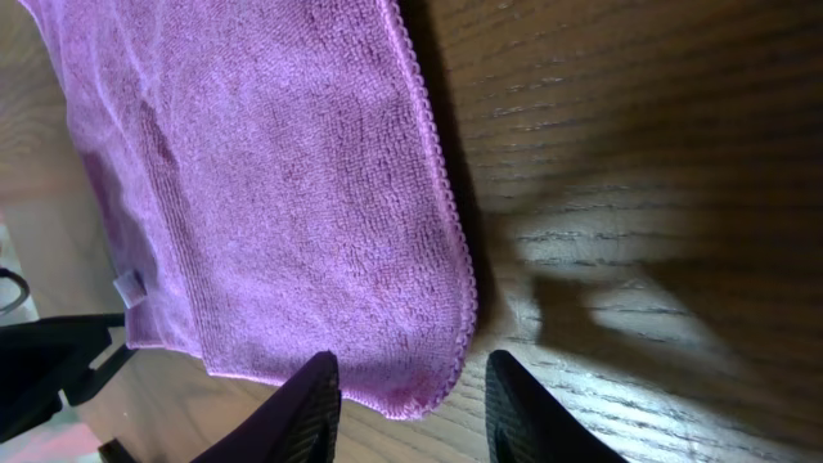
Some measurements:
Coming at the small white tag seen at (x=126, y=283) from the side opposite the gripper: is that from the right or left in the image? Answer: left
A puck slides from the purple cloth seen at (x=252, y=127) horizontally toward the right border of the image. Will it go over the image's central vertical line? Answer: yes
